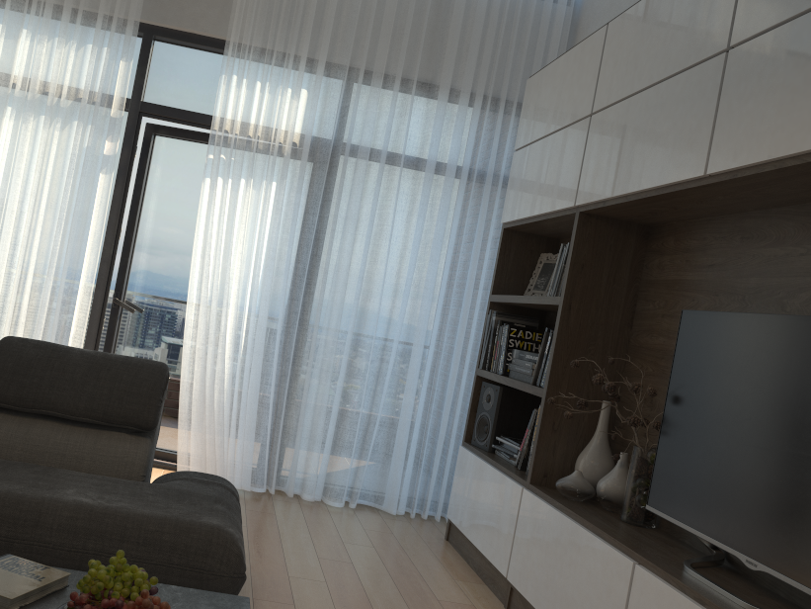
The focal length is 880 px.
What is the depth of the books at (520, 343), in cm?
429.2
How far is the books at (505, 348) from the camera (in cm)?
446.4
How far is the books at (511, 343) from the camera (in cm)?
435.6
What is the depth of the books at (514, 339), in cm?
455.4
